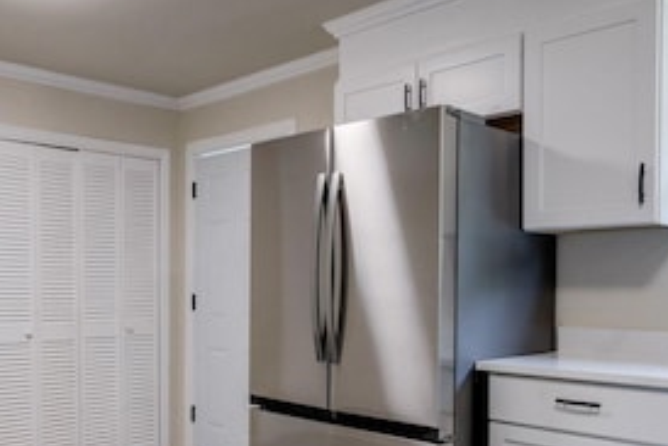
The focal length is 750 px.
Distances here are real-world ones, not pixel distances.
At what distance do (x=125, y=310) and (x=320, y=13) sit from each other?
7.26 ft

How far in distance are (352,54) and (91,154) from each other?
1.81 meters

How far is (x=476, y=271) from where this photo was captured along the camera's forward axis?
2.79m

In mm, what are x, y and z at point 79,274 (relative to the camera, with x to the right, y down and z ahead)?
(-1553, 306, 4330)

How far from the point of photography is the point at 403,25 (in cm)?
343

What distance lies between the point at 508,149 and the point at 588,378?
0.91 metres

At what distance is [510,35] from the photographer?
309 centimetres

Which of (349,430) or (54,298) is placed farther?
(54,298)

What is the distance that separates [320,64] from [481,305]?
6.34ft

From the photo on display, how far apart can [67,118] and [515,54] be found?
8.52 ft

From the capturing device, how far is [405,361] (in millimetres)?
2679

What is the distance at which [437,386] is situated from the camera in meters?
2.62

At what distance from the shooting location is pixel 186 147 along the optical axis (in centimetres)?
495

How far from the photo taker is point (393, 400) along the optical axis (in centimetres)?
270

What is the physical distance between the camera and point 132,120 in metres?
4.74

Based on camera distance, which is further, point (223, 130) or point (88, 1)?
point (223, 130)

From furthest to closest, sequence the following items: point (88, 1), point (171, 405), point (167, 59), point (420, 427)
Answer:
point (171, 405)
point (167, 59)
point (88, 1)
point (420, 427)

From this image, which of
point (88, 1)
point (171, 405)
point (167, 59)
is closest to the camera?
point (88, 1)

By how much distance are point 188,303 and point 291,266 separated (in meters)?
1.98

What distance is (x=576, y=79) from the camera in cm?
293

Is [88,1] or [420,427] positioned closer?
[420,427]

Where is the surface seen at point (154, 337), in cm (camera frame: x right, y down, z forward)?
(-119, 76, 475)

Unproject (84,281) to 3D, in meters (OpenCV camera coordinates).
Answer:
(-1.53, 0.35, 4.36)
